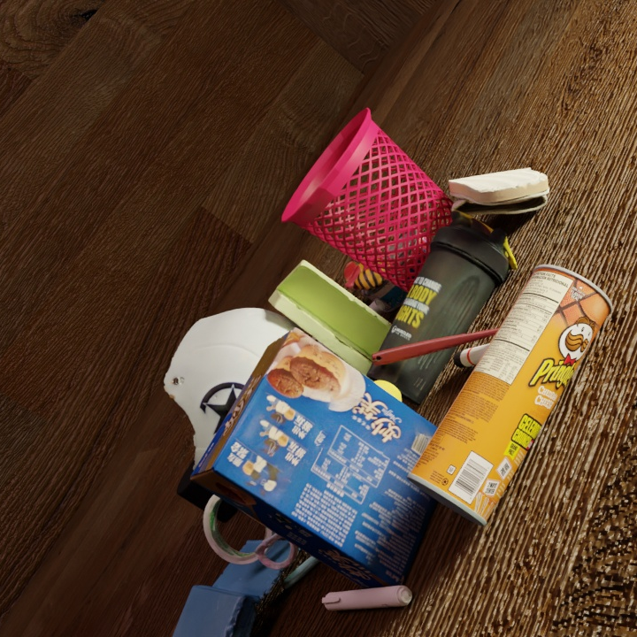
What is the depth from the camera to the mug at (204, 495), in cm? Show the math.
Edges: (181, 476), (227, 521)
Actual size parallel to the image plane ≈ 10.0 cm
Apparent size = √((227 − 181)² + (521 − 476)²) = 64 px
Focal length ≈ 810 px
Depth = focal length × actual size / apparent size = 810 × 10.0 / 64 = 126.6 cm
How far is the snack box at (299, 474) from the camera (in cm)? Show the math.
Edges: (234, 402), (427, 525)
Actual size parallel to the image plane ≈ 21.2 cm
Apparent size = √((427 − 234)² + (525 − 402)²) = 229 px
Depth = focal length × actual size / apparent size = 810 × 21.2 / 229 = 75.0 cm
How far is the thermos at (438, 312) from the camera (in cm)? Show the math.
Edges: (489, 226), (384, 380)
Actual size parallel to the image plane ≈ 21.3 cm
Apparent size = √((489 − 384)² + (380 − 226)²) = 186 px
Depth = focal length × actual size / apparent size = 810 × 21.3 / 186 = 92.8 cm
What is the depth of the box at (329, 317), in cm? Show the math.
Edges: (283, 279), (378, 349)
Actual size parallel to the image plane ≈ 15.2 cm
Apparent size = √((378 − 283)² + (349 − 279)²) = 118 px
Depth = focal length × actual size / apparent size = 810 × 15.2 / 118 = 104.3 cm
